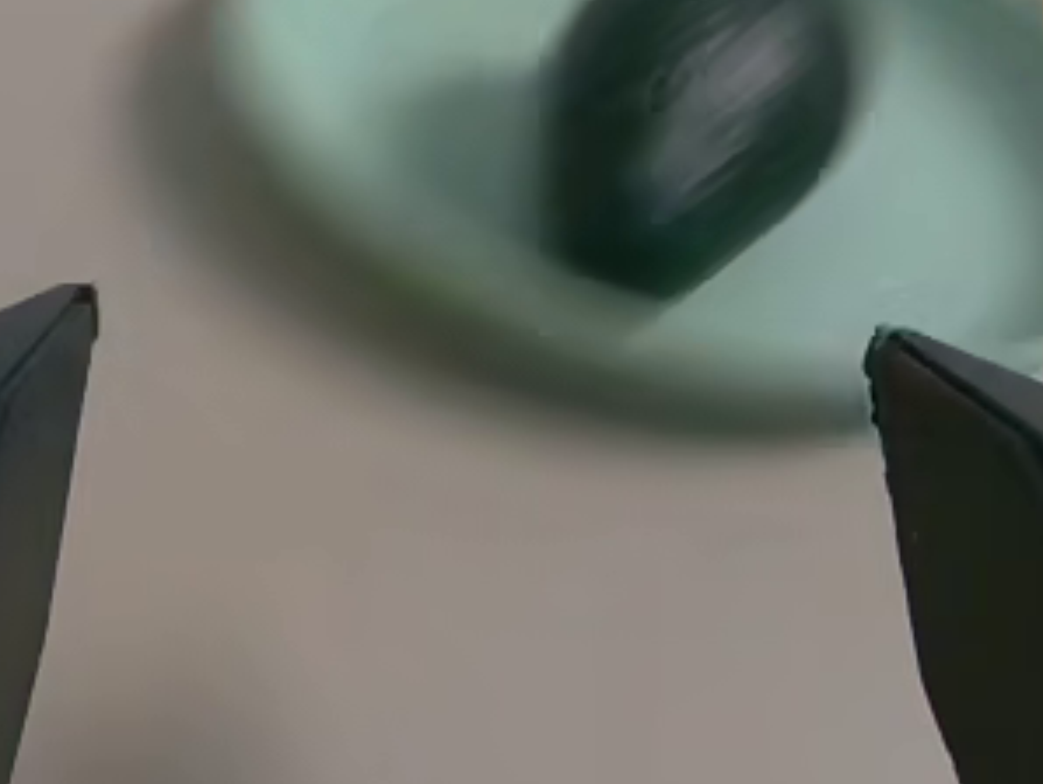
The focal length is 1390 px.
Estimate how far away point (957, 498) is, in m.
0.108
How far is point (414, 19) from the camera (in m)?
0.302
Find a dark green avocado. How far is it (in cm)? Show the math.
Location: (701, 71)
Edge pixels: (567, 28), (816, 178)
Apparent size = √((816 - 567)² + (178 - 28)²) = 291 px
Physical size ≈ 5.1 cm
Distance = focal length · physical size / apparent size = 1390 · 5.1 / 291 = 24.4 cm
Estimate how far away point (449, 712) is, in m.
0.186
